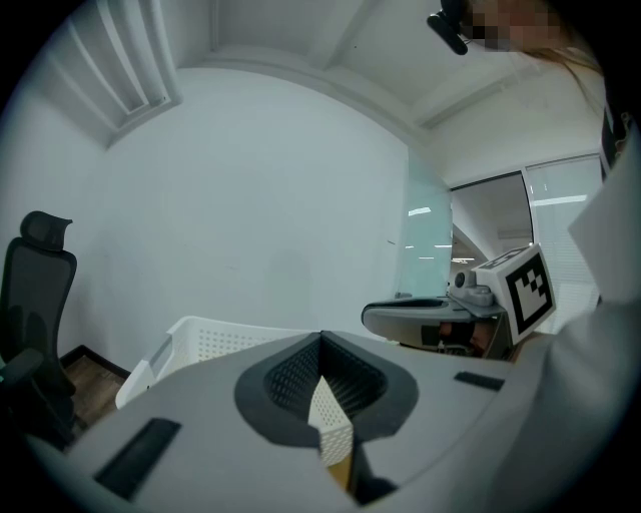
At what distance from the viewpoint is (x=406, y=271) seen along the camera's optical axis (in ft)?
3.87

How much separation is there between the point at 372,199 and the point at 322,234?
50.5 centimetres

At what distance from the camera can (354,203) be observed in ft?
3.33

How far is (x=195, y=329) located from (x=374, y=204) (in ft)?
3.95

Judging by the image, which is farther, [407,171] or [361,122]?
[407,171]

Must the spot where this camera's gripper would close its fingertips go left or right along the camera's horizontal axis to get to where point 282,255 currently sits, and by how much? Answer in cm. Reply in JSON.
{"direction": "left", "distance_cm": 22.0}

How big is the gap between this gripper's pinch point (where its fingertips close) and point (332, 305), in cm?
89.2

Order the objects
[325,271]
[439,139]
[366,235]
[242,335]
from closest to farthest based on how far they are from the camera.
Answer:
[242,335] < [325,271] < [366,235] < [439,139]

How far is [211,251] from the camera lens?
70.1cm

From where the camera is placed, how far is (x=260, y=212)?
0.79 metres

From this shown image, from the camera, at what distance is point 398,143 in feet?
4.01

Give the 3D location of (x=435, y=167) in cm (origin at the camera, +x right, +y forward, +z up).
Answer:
(165.0, 168.2, 129.0)

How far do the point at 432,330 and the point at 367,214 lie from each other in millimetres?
1039

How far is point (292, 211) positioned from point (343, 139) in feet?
2.39

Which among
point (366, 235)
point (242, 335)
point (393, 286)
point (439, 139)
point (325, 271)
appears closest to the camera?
point (242, 335)

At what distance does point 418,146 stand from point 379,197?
160.3cm

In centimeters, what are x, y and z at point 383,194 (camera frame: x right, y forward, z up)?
(50.5, 111.9, 50.4)

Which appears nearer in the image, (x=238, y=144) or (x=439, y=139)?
(x=238, y=144)

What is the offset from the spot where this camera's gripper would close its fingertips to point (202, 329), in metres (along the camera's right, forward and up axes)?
(-0.267, 0.156, -0.105)

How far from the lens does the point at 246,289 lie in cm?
77.0

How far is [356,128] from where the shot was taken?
103.2 cm

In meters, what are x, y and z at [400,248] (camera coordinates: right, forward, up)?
(0.671, 1.189, 0.070)

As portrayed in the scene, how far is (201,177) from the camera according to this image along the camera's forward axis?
662 mm

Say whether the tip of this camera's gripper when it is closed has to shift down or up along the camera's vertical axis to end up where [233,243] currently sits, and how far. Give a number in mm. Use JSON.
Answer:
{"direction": "up", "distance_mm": 125}

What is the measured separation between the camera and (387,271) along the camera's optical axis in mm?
1135

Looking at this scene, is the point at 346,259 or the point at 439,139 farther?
the point at 439,139

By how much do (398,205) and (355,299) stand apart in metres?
0.86
